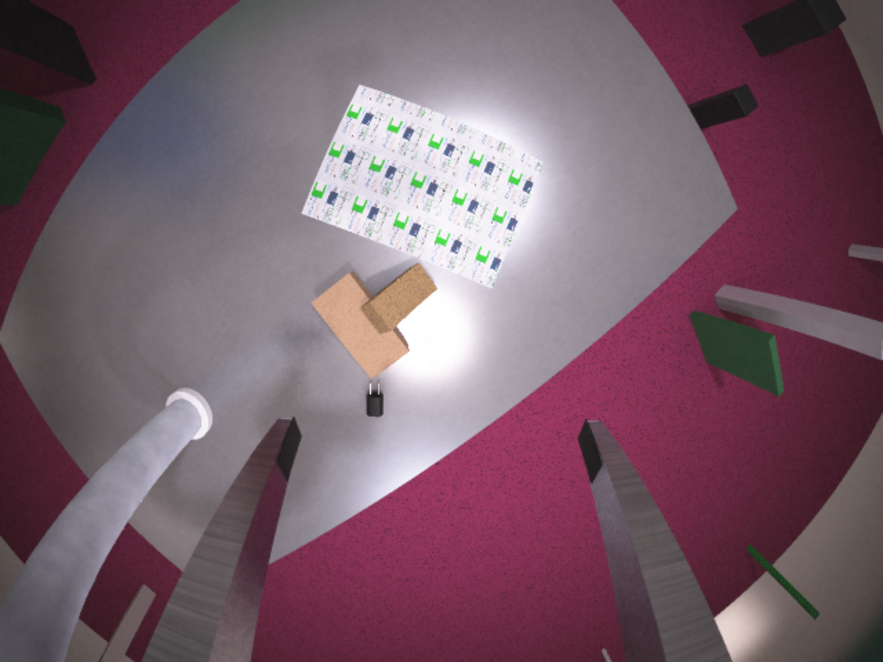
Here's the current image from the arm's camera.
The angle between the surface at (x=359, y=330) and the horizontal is 0 deg.
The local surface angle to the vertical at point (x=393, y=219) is 90 deg.
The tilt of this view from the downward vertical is 15 deg.
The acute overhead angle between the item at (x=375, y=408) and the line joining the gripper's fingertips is 87 deg.
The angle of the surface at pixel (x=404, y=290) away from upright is 56 deg.
